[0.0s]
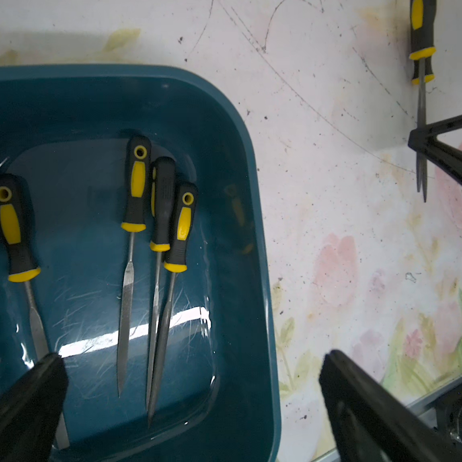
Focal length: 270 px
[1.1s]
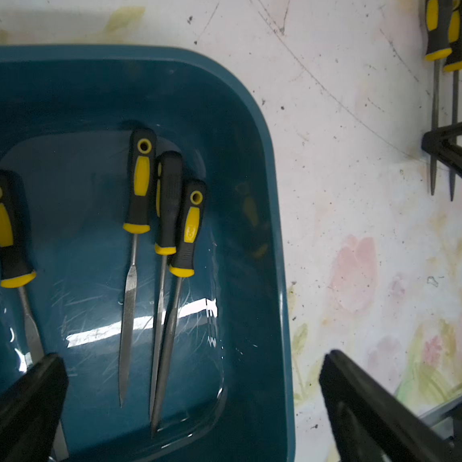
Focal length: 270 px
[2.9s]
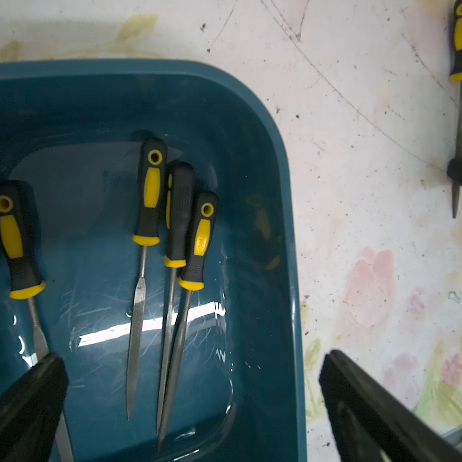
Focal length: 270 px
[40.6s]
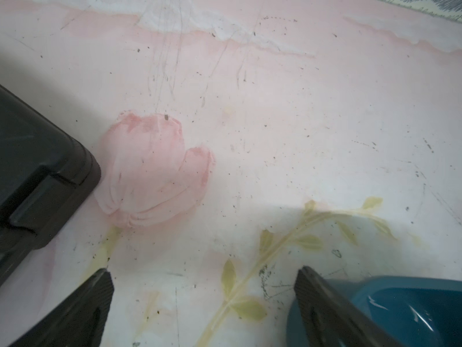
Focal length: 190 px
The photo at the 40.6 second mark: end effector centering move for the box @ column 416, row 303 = 19.1 cm to the right / 9.2 cm down.
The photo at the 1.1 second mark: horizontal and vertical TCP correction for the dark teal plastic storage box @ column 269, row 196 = 3.8 cm to the right / 3.4 cm up.
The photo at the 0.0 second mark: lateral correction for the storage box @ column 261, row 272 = Right.
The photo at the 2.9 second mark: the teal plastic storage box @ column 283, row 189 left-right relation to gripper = Right.
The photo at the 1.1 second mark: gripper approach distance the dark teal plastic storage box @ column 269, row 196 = 6.3 cm.
